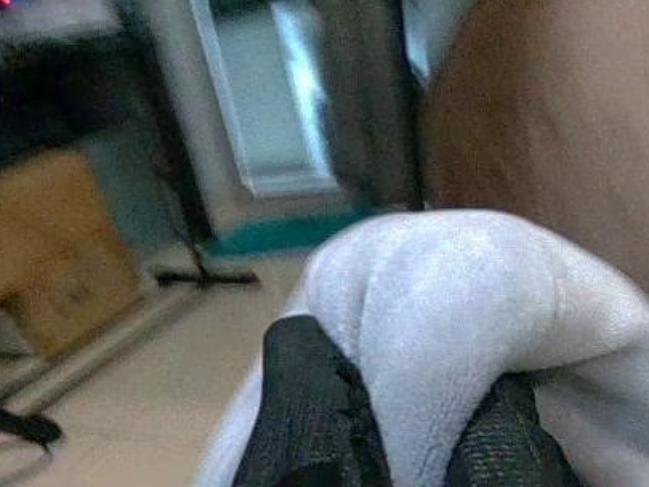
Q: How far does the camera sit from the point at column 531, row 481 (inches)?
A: 2.3 inches.
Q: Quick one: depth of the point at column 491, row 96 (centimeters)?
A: 41.3 centimeters.
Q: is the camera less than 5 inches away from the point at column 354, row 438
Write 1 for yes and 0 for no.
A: 1
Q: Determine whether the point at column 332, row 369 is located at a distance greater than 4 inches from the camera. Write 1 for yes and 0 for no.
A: 0
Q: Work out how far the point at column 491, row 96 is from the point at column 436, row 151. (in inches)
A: 1.9 inches.
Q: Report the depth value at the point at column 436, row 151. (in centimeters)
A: 43.1 centimeters.
